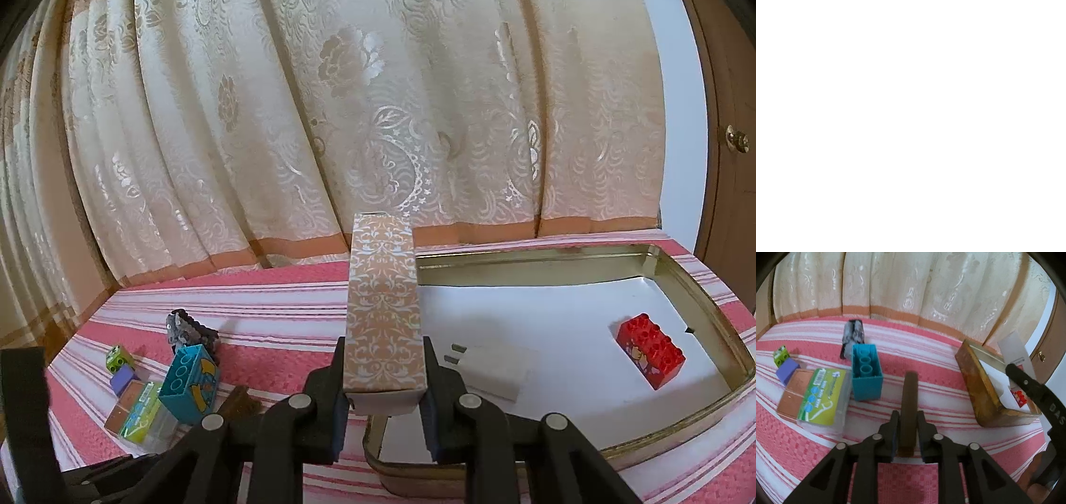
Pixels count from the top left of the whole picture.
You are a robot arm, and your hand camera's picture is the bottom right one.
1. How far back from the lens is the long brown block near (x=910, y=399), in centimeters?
approx. 12.1 centimeters
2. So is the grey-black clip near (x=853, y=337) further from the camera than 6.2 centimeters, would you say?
yes
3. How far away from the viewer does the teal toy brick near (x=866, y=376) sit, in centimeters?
approx. 11.7 centimeters
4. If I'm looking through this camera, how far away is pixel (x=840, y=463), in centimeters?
approx. 4.9 centimeters
